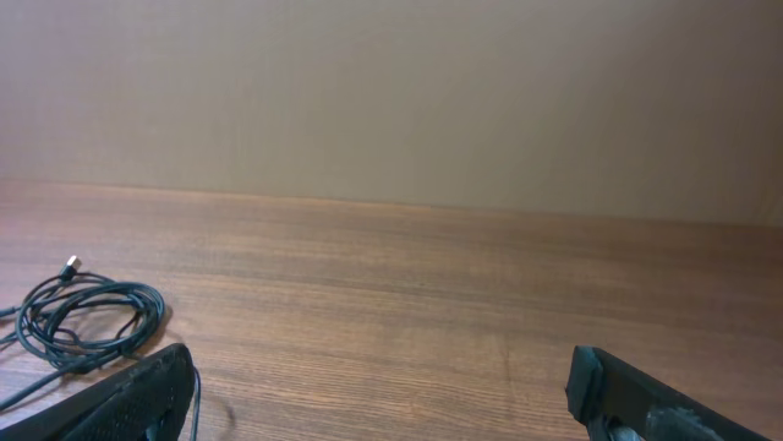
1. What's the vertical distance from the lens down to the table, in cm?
approx. 25.5 centimetres
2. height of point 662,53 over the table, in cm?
approx. 22.7 centimetres
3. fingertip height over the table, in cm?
approx. 18.1 centimetres
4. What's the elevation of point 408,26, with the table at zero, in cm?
approx. 25.3 centimetres
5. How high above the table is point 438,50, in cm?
approx. 22.4 centimetres
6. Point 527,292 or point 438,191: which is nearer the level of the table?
point 527,292
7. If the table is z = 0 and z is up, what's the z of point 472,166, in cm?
approx. 6.5 centimetres
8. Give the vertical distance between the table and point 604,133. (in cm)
approx. 12.4 centimetres
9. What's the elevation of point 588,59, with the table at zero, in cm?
approx. 21.8 centimetres
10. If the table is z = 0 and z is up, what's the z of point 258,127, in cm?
approx. 11.2 centimetres
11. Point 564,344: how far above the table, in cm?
approx. 0.0 centimetres
